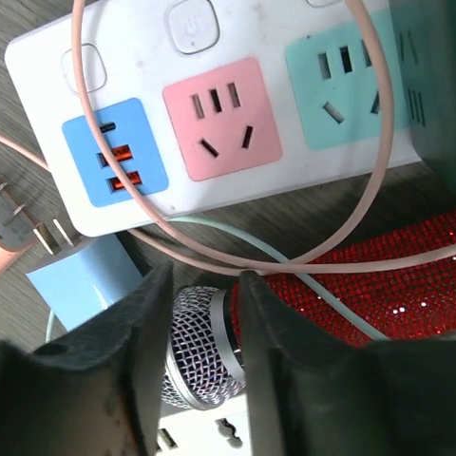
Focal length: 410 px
How far should I advance the hand so its fingertips are level with the white power strip at <232, 81>? [cm] Leave out the unit.
3.8

Estimate the left/right move needed to align the gripper with the white power strip at <232, 81>. [cm] Leave out the unit. Positive means right.
0.9

